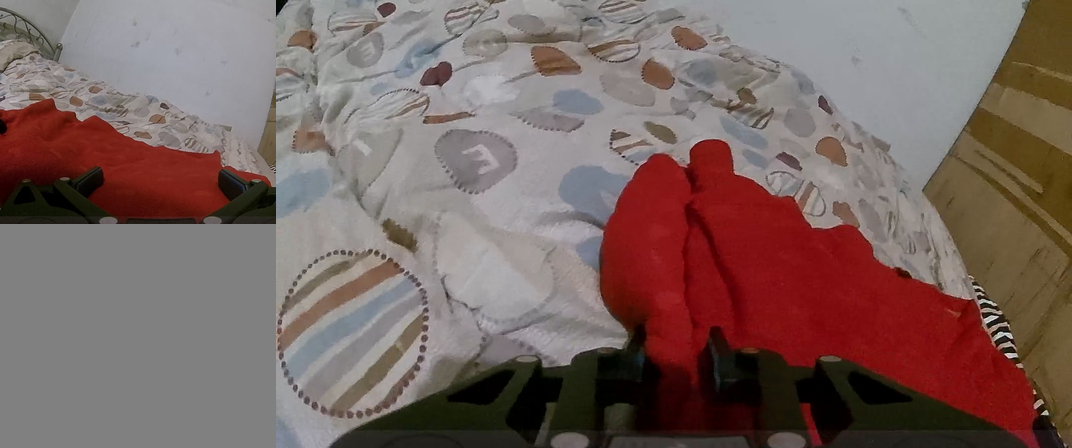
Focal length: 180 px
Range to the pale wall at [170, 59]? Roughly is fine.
The image puts the pale wall at [170, 59] at a depth of 1.5 m.
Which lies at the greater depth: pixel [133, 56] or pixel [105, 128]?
Comparing pixel [133, 56] with pixel [105, 128], the object at greater depth is pixel [133, 56].
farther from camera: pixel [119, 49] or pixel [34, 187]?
Of the two, pixel [119, 49] and pixel [34, 187], the farther is pixel [119, 49].
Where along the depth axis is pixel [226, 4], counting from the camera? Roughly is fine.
The z-distance from the camera to pixel [226, 4] is 1.4 m.
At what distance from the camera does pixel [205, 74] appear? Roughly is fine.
Relative to the camera, pixel [205, 74] sits at a depth of 1.4 m.
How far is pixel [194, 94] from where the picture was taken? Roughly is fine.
Pixel [194, 94] sits 1.5 m from the camera.
